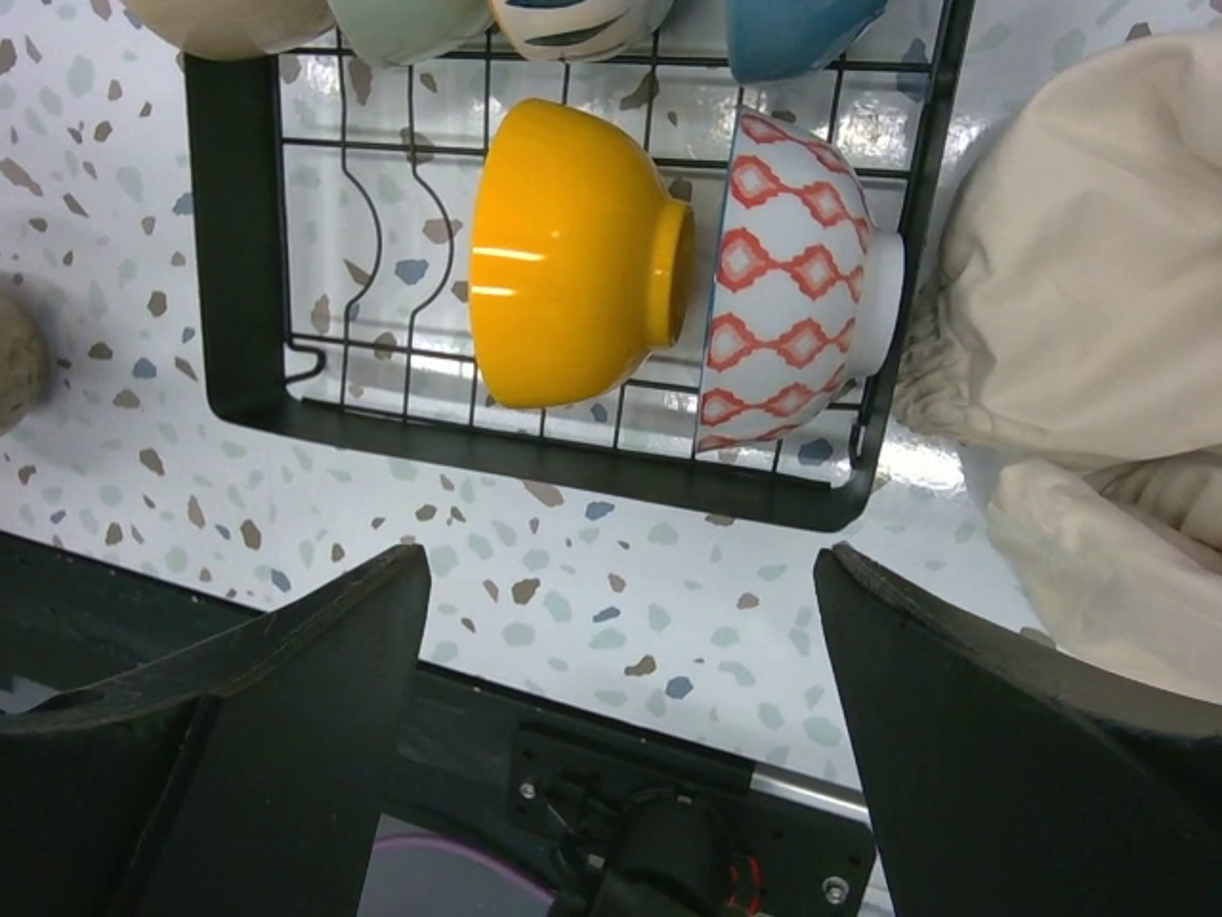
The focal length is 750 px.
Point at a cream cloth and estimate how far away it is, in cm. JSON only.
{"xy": [1066, 335], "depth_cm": 23.9}
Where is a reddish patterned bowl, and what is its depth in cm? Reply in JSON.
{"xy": [808, 285], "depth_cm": 21.1}
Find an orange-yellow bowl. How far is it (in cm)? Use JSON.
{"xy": [579, 237], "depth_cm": 23.1}
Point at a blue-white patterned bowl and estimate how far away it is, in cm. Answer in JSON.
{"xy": [548, 29], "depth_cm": 23.6}
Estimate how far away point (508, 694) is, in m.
0.426
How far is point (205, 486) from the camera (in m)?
0.445
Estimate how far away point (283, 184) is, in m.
0.348
